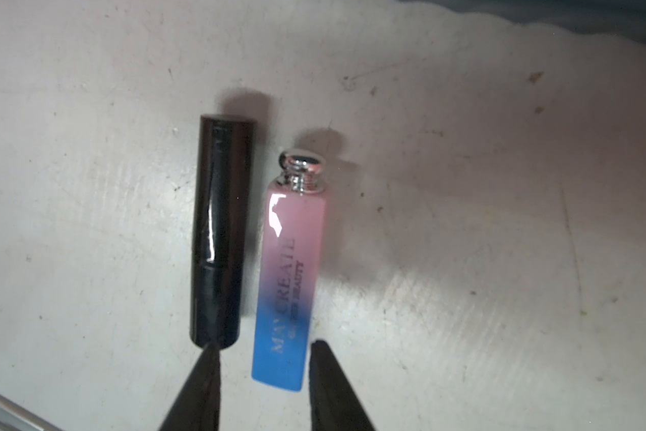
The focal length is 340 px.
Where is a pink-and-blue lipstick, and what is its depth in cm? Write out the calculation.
Pixel: (289, 279)
Edge pixels: (274, 386), (302, 153)
Apparent span = √((302 − 274)² + (386 − 153)²) = 235 px
Real span ≈ 8.1 cm
Depth = focal length × real span / apparent span = 340 × 8.1 / 235 = 11.7 cm
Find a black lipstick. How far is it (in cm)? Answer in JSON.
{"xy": [222, 228], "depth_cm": 12.2}
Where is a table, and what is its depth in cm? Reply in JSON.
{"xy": [8, 101], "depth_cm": 15.5}
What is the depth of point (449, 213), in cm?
12.0
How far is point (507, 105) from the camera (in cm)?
10.9
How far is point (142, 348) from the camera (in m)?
0.16
